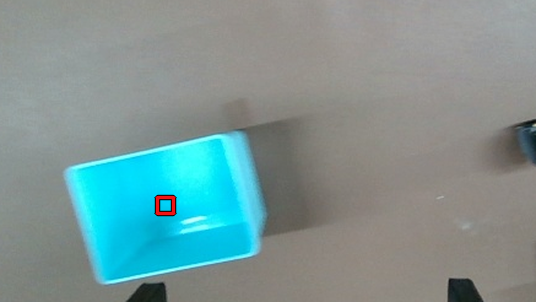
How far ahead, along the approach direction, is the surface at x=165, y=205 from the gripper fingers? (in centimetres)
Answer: 30.7
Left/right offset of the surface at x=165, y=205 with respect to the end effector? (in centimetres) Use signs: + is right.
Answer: -16.6
